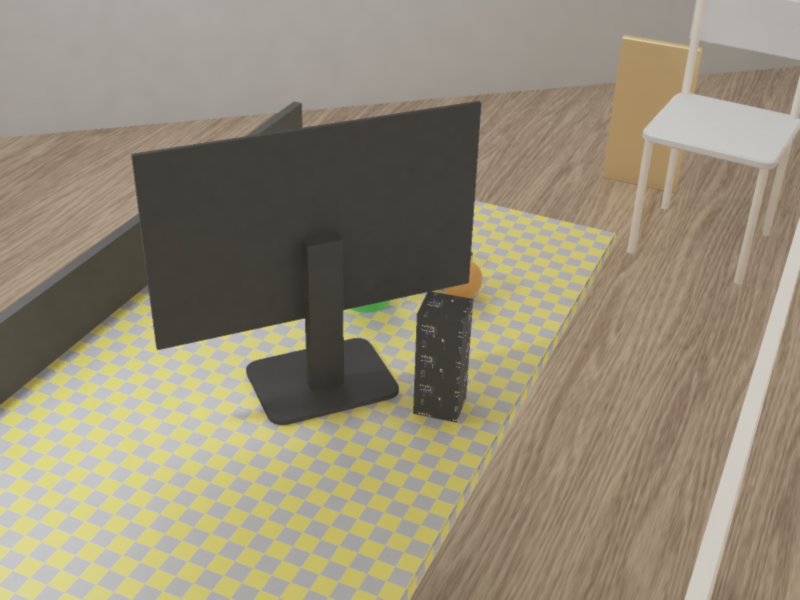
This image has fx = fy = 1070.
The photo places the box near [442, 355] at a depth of 161 cm.
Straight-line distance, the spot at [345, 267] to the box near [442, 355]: 20 cm.
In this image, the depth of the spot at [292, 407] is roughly 168 cm.
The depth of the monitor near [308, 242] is 157 cm.
